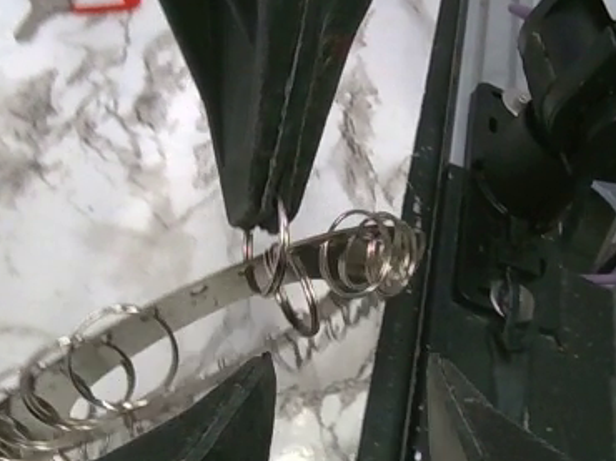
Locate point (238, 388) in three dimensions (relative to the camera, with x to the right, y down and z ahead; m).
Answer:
(-0.013, 0.030, 0.122)

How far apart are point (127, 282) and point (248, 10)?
0.208 metres

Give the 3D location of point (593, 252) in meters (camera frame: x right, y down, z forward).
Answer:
(0.198, 0.014, 0.435)

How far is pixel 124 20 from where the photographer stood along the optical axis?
41.2 centimetres

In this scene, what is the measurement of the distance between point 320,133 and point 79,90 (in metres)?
0.271

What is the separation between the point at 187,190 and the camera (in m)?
0.355

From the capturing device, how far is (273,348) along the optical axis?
0.317 metres

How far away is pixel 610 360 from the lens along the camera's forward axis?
1.244 feet

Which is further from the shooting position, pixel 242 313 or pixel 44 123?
pixel 44 123

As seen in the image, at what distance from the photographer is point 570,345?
375 mm

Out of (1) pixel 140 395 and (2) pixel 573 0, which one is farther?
(2) pixel 573 0

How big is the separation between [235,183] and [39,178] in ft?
0.735

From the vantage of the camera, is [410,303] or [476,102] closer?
[410,303]

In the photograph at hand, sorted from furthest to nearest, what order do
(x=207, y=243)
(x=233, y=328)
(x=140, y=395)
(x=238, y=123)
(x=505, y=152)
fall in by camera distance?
1. (x=505, y=152)
2. (x=207, y=243)
3. (x=233, y=328)
4. (x=140, y=395)
5. (x=238, y=123)

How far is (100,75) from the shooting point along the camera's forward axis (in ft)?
1.252

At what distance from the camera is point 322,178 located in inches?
15.42

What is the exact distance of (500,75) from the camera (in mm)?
515

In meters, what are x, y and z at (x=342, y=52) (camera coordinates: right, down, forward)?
(0.007, -0.034, 0.129)

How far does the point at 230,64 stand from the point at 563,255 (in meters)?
0.340

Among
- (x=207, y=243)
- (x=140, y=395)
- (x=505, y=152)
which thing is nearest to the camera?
(x=140, y=395)

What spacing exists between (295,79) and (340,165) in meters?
0.277

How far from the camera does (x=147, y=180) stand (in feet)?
1.151

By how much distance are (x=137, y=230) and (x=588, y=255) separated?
11.53 inches
